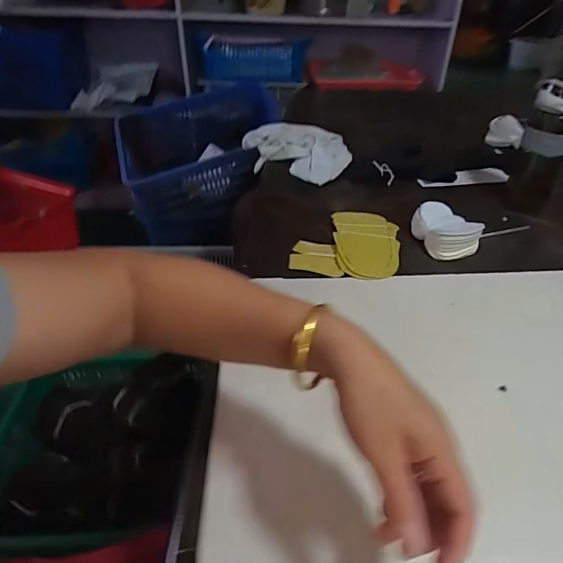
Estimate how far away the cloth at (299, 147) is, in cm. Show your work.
Edges: (242, 138), (351, 161)
Actual span ≈ 24.5 cm
Span in the image = √((351 - 242)² + (161 - 138)²) = 111 px
Focal length ≈ 430 px
Depth = focal length · actual span / span in the image = 430 · 24.5 / 111 = 94.9 cm
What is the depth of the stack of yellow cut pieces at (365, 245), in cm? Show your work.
Edges: (334, 245), (400, 245)
Actual span ≈ 10.1 cm
Span in the image = 400 - 334 = 66 px
Depth = focal length · actual span / span in the image = 430 · 10.1 / 66 = 65.8 cm
